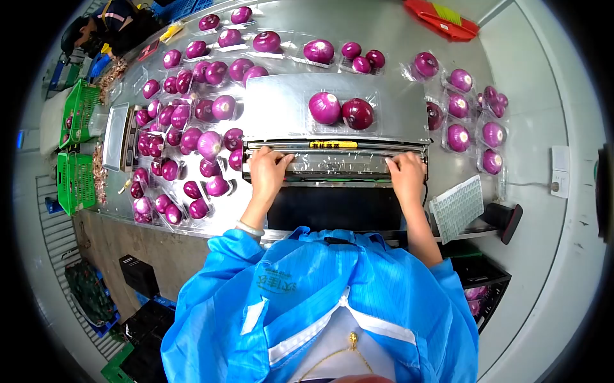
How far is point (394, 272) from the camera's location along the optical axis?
0.751 ft

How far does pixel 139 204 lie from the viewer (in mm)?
565

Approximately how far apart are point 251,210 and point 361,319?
31.1 cm

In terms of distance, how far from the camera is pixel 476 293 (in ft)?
1.61

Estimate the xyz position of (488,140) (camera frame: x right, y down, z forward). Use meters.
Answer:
(0.664, -0.199, 0.489)

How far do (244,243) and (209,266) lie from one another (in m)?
0.09

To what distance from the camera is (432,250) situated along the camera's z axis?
0.36 meters

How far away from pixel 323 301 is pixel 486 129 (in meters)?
0.79

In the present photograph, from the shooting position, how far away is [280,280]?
0.785 ft

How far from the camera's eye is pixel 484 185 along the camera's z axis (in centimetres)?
80.8

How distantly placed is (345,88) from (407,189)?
0.932ft

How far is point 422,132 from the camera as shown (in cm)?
43.9

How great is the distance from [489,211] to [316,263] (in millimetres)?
861

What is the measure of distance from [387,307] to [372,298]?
0.02 metres

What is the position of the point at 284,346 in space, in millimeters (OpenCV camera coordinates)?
(-24, 140, 138)

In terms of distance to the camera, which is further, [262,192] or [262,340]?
[262,192]

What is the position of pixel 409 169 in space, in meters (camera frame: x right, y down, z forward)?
(0.218, -0.052, 0.396)

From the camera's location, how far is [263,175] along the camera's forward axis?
1.345ft

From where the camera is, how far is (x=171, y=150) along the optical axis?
675 mm
